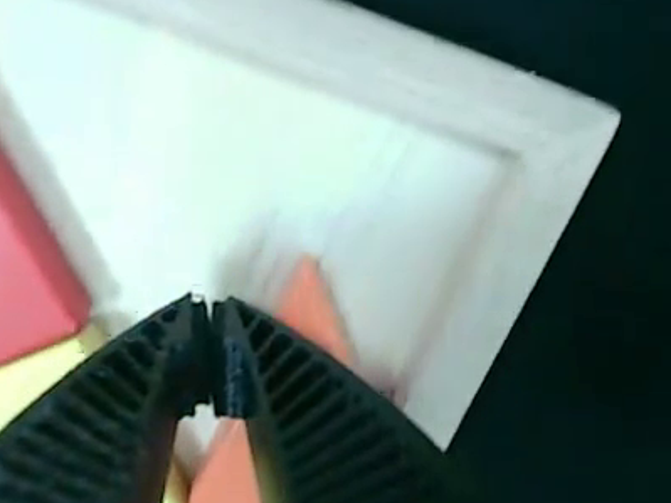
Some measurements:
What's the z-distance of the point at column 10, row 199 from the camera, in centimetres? 11.8 cm
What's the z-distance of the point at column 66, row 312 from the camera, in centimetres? 12.3 cm
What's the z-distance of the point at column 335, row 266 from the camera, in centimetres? 12.7 cm
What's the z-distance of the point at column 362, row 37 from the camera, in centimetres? 11.2 cm
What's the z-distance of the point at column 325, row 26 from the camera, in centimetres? 11.1 cm
